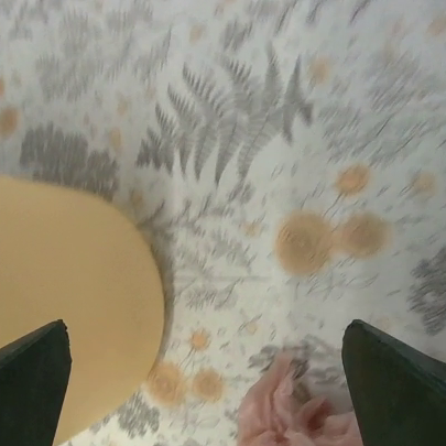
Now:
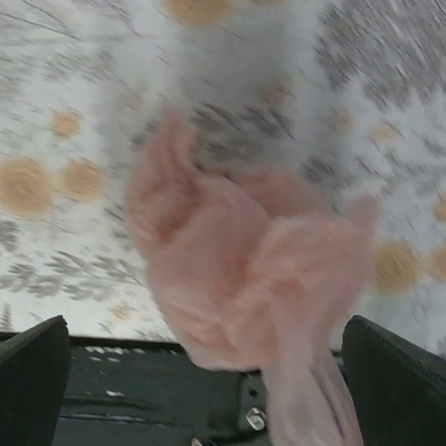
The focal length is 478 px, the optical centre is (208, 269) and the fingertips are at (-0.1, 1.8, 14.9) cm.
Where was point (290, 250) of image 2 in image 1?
out of view
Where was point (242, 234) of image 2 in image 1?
out of view
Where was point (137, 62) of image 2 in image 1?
[257, 299]
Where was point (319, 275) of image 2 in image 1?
out of view
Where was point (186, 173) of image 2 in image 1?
[281, 421]
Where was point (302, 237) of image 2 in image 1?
out of view
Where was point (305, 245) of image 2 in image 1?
out of view
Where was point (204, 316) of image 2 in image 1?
out of view
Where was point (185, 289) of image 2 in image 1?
out of view
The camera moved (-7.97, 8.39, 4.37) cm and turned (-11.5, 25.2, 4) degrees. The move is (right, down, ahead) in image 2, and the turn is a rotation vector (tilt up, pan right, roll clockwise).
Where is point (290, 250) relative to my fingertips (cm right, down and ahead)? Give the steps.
In image 1: out of view, so can't triangulate
Estimated depth ≈ 20.2 cm
Right of the camera = (x − centre x) × depth / focal length = (290 − 208) × 20.2 / 478 = 3.5 cm
Down from the camera = (y − centre y) × depth / focal length = (250 − 269) × 20.2 / 478 = -0.8 cm
Offset = (right, down, depth) − fingertips = (3.5, -0.8, 20.2) − (-0.1, 1.8, 14.9) = (3.6, -2.6, 5.3) cm
Would closing now pinch that exact spot? no
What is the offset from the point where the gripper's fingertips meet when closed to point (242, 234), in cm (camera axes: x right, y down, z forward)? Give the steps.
In image 1: out of view, so can't triangulate
Estimated depth ≈ 22.2 cm
Right of the camera = (x − centre x) × depth / focal length = (242 − 208) × 22.2 / 478 = 1.6 cm
Down from the camera = (y − centre y) × depth / focal length = (234 − 269) × 22.2 / 478 = -1.6 cm
Offset = (right, down, depth) − fingertips = (1.6, -1.6, 22.2) − (-0.1, 1.8, 14.9) = (1.7, -3.4, 7.3) cm
Would closing now pinch that exact spot? no
